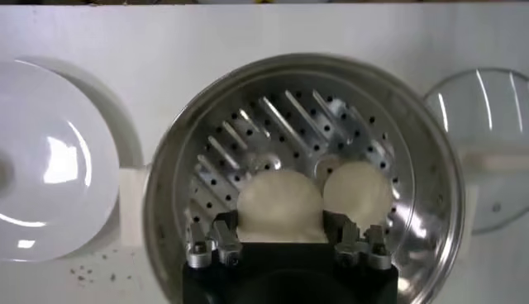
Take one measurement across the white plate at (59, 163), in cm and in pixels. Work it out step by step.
True size: about 29.1 cm
Edges: (59, 76), (59, 256)
Size in the image = 256 - 76 = 180 px
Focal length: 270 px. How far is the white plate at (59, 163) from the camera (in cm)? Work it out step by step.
Distance = focal length * true size / size in the image = 270 * 29.1 / 180 = 43.6 cm
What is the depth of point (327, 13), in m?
0.43
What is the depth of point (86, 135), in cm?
43.2
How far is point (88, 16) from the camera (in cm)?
41.6
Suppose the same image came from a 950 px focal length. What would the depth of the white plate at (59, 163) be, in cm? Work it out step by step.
Distance = focal length * true size / size in the image = 950 * 29.1 / 180 = 153.6 cm
